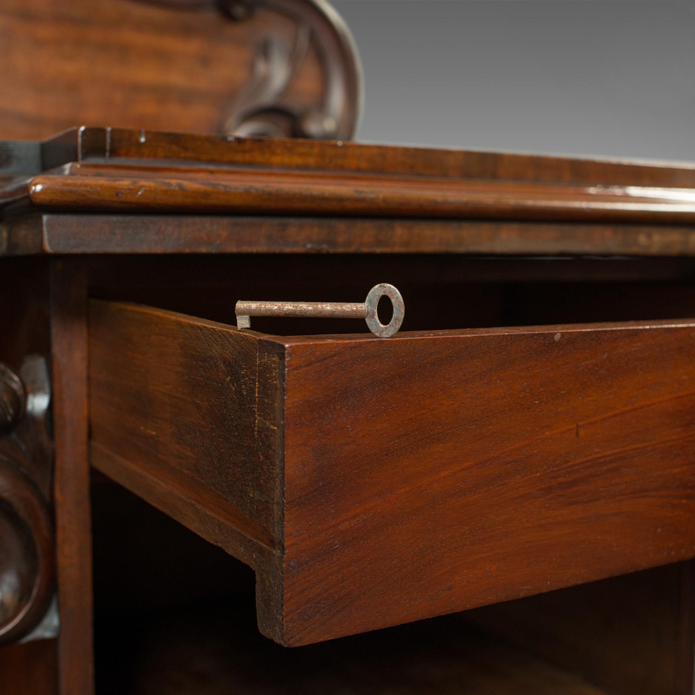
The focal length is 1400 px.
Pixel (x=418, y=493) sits 43.8 cm from the camera.
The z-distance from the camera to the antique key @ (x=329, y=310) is 42.7 cm.
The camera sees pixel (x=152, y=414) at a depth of 50.9 cm.
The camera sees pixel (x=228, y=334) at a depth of 43.7 cm.
